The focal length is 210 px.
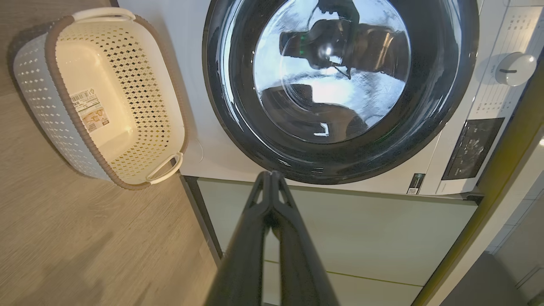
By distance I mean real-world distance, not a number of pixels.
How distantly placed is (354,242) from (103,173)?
0.65 metres

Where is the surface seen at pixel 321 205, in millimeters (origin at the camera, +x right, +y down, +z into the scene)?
(137, 160, 580)

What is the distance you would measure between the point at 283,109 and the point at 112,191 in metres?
0.44

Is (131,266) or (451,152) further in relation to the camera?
(131,266)

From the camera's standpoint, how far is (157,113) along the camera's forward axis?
19.88 inches

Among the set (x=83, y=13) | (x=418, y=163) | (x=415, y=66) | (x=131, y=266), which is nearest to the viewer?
(x=83, y=13)

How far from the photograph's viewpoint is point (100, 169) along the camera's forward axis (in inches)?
13.29

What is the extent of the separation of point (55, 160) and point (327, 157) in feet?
1.74

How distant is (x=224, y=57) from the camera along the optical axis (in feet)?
1.38

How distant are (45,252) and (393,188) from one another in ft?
2.33

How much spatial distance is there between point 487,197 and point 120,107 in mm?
862

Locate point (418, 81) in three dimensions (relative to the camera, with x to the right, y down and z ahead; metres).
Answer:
(0.264, -0.119, 0.372)

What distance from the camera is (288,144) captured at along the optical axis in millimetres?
480

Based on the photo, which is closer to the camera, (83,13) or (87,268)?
(83,13)

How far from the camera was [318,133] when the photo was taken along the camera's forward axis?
18.73 inches

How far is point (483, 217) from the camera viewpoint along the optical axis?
0.45m

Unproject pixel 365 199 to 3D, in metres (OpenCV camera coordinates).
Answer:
(0.238, 0.132, 0.532)

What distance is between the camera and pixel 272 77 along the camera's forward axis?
17.82 inches

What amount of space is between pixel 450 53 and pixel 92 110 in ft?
2.21

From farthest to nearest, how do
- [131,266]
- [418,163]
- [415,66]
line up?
[131,266]
[418,163]
[415,66]

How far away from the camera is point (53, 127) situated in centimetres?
31.9

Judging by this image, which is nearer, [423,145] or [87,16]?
[87,16]

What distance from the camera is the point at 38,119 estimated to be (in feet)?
1.07
